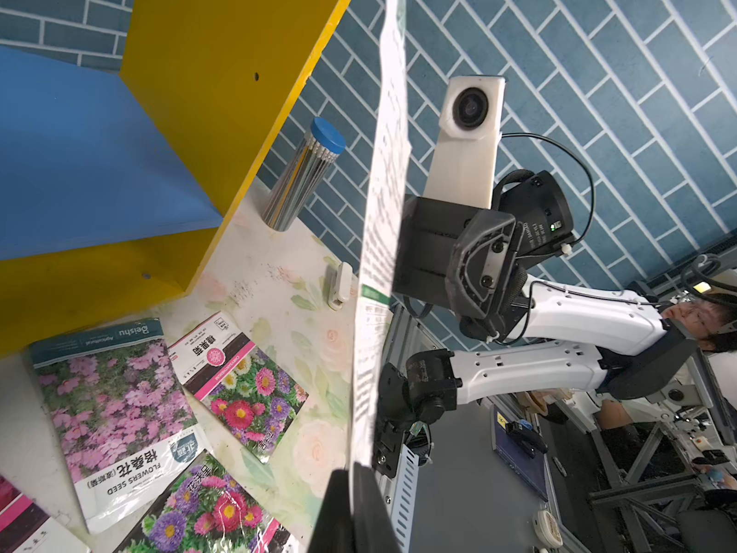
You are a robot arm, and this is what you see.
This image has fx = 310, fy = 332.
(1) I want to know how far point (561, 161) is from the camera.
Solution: approx. 598 mm
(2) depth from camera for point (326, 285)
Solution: approx. 633 mm
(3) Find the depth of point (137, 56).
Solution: approx. 331 mm
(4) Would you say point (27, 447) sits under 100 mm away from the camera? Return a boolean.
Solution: false
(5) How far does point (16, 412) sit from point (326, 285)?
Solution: approx. 455 mm
